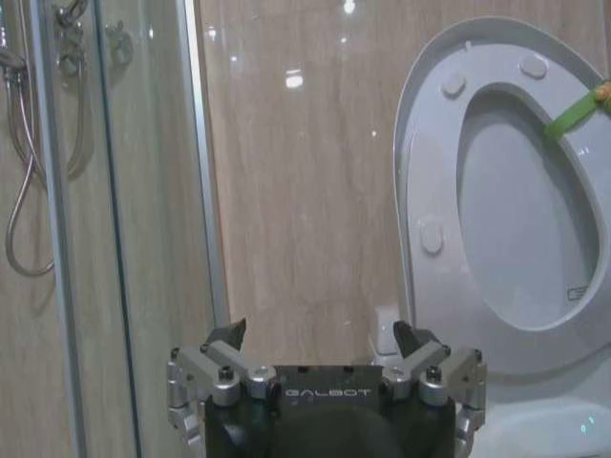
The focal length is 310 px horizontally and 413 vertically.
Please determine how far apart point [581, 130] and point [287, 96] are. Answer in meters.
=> 0.631 meters
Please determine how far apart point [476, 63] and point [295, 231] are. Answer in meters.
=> 0.499 meters
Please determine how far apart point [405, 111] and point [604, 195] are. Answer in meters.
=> 0.322 meters
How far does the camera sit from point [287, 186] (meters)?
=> 0.846 meters
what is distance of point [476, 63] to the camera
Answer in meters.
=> 0.573 meters
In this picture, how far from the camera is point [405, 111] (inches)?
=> 22.2 inches
